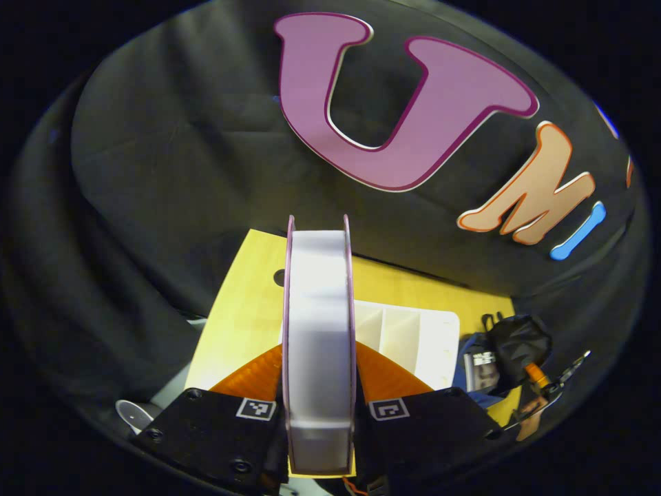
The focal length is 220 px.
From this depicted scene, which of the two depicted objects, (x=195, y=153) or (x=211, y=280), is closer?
(x=195, y=153)

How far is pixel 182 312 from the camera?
69.2cm

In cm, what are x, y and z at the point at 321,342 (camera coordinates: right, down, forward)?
(-0.4, 5.2, 9.8)

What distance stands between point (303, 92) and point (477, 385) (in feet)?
2.852

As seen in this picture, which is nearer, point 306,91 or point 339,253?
point 339,253

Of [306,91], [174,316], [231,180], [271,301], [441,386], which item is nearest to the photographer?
[306,91]

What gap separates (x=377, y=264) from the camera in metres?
0.692

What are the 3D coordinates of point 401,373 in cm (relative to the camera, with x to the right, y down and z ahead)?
(3.6, 7.1, 9.0)

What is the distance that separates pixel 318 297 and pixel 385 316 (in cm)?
34.0

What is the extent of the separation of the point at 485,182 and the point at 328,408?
427 mm

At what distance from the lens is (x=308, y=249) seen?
12.3 cm

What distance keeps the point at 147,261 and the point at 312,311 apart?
0.563 metres

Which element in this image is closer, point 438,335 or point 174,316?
point 438,335

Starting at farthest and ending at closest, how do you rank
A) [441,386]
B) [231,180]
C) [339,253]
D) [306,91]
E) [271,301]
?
[271,301] → [231,180] → [441,386] → [306,91] → [339,253]

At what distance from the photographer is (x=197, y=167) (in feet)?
1.165

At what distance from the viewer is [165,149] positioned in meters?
0.272

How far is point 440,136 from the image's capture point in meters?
0.198

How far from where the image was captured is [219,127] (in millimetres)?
295

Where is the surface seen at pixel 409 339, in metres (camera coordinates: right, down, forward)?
(0.166, 0.214, 0.402)

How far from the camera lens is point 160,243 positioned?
42.0 centimetres

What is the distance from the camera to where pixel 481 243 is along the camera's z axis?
45.4 cm

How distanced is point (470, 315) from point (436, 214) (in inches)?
20.57

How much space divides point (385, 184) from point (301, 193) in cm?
19.8
